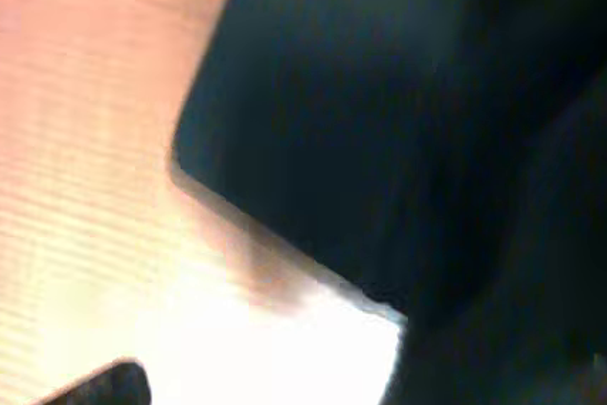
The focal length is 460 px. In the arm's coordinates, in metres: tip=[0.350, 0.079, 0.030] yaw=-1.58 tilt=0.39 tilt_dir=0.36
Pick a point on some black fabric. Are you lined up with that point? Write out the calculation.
Black fabric: at (512, 134)
Spot straight below the gripper: (382, 324)
Gap right in the image: about 0.034 m
Gap up in the image: about 0.054 m
Image right, in the arm's axes = (cos(yaw), sin(yaw)) = (cos(-1.58), sin(-1.58)) = (-0.009, -1.000)
Image up, in the arm's axes = (-sin(yaw), cos(yaw)) = (1.000, -0.009)
Move = gap right * image right + gap up * image up = 0.034 * (-0.009, -1.000) + 0.054 * (1.000, -0.009) = (0.054, -0.034) m
Target = tip + move = (0.350, 0.079) + (0.054, -0.034) = (0.404, 0.045) m
Distance to move = sqrt(0.054^2 + (-0.034)^2) = 0.064 m
Lined up (within 0.02 m)? 0.064 >= 0.02, so no
